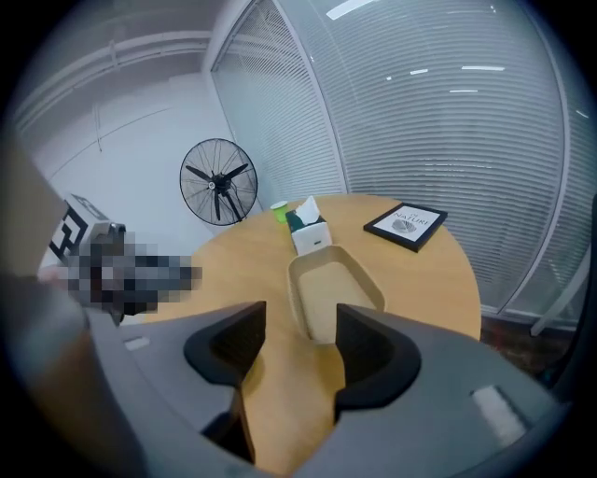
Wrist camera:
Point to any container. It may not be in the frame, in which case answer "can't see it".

331,290

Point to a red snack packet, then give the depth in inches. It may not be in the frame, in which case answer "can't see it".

can't see it

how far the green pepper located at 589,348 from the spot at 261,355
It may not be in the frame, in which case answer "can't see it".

can't see it

